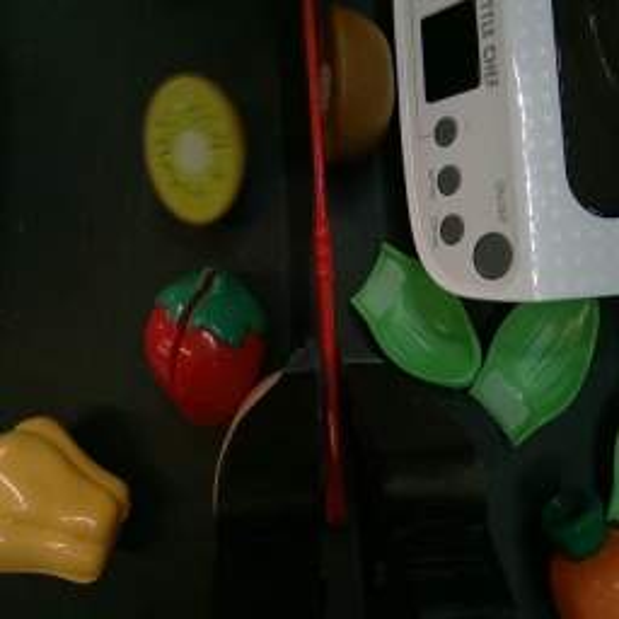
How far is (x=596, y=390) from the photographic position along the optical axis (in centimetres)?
14.4

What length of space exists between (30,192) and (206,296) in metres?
0.130

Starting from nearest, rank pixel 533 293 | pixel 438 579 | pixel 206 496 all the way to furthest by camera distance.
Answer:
pixel 438 579 < pixel 533 293 < pixel 206 496

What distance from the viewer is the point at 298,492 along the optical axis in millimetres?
72

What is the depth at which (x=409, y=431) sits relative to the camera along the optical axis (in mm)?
84

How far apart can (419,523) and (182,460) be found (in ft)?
0.419

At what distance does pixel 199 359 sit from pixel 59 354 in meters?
0.097

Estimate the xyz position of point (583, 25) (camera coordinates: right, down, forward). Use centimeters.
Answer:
(9.2, -7.1, 12.6)

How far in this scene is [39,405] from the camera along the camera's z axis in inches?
7.35

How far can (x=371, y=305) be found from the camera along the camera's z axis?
0.519ft

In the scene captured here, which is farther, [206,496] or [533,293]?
[206,496]

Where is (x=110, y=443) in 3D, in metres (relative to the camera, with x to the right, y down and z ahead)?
(-0.094, 0.047, 0.178)

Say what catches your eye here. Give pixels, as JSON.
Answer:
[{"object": "thin red knife", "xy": [317, 267]}]

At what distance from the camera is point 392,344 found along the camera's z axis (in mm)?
155

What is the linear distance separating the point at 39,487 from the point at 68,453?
0.014m

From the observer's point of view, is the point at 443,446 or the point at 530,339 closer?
the point at 443,446

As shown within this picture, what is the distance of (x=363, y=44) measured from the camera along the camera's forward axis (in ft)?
0.449

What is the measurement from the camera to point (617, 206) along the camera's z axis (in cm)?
12.2
